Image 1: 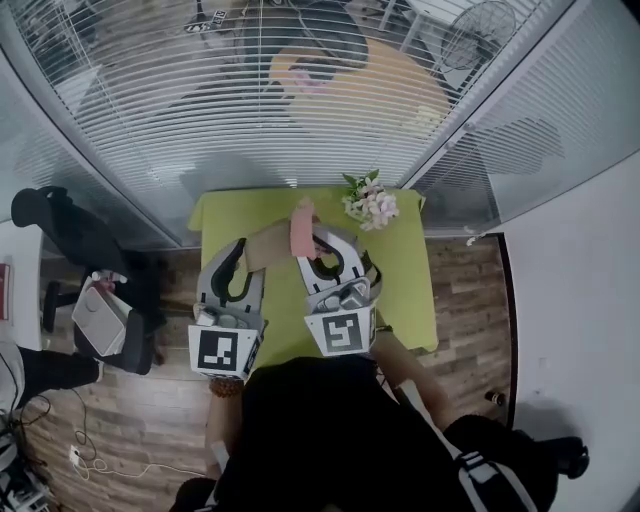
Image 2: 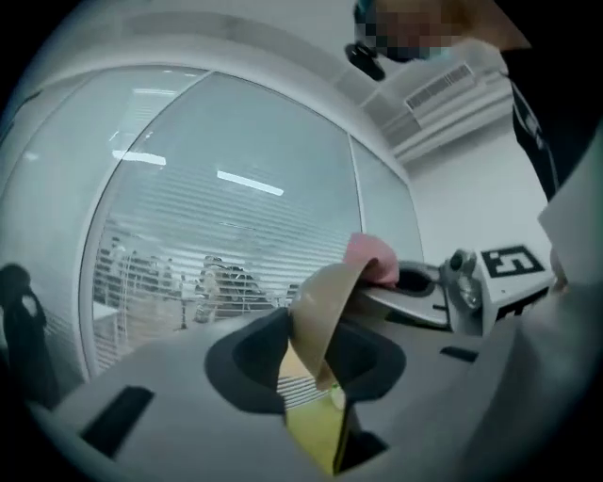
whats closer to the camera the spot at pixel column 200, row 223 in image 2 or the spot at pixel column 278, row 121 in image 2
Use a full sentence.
Comparing how far the spot at pixel column 200, row 223 in image 2 and the spot at pixel column 278, row 121 in image 2 are from the camera, the nearer is the spot at pixel column 200, row 223 in image 2.

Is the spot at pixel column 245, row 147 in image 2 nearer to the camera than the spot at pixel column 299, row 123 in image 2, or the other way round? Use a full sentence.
Between the spot at pixel column 299, row 123 in image 2 and the spot at pixel column 245, row 147 in image 2, the one more in the foreground is the spot at pixel column 245, row 147 in image 2.

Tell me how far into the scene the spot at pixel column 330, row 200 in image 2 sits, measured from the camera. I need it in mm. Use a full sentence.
The spot at pixel column 330, row 200 in image 2 has a depth from the camera of 636 mm.

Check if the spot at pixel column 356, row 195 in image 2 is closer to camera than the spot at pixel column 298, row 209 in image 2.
No.

